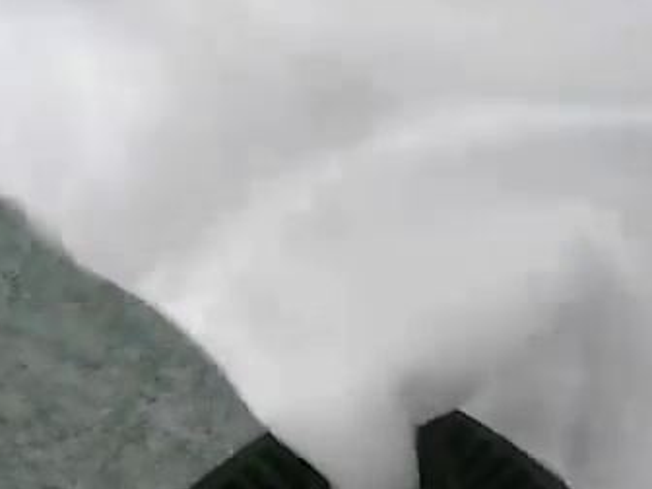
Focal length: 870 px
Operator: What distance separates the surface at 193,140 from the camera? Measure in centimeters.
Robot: About 13.5 centimeters from the camera.
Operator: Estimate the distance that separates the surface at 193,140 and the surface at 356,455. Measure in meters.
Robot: Looks like 0.053 meters.
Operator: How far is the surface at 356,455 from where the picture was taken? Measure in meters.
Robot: I'd estimate 0.118 meters.
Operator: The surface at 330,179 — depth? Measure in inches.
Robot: I'd estimate 5.3 inches.
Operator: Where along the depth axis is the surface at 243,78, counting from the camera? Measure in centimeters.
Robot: Somewhere near 13.1 centimeters.
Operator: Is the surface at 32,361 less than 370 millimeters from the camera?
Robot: yes
